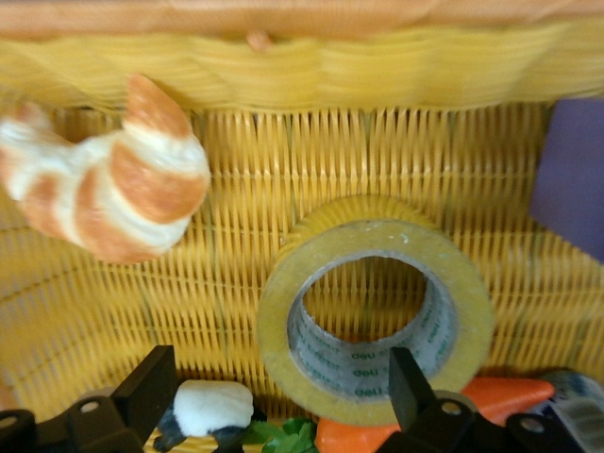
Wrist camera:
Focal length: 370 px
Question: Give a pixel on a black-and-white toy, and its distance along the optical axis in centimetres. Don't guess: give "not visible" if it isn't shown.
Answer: <209, 408>, 22.2 cm

